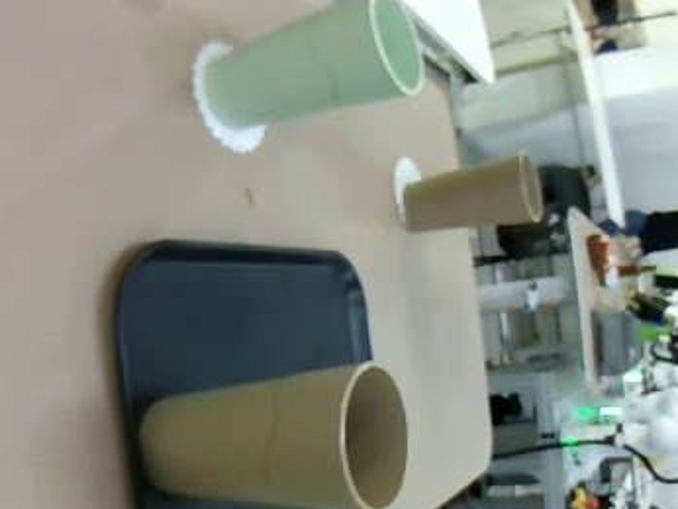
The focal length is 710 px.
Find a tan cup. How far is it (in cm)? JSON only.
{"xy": [314, 441], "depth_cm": 36.5}
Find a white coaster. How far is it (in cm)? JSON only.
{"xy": [243, 139], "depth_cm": 58.5}
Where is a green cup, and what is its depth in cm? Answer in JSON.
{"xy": [347, 55], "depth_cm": 47.2}
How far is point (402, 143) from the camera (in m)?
0.887
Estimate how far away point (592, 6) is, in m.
3.570
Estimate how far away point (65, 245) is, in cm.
41.5
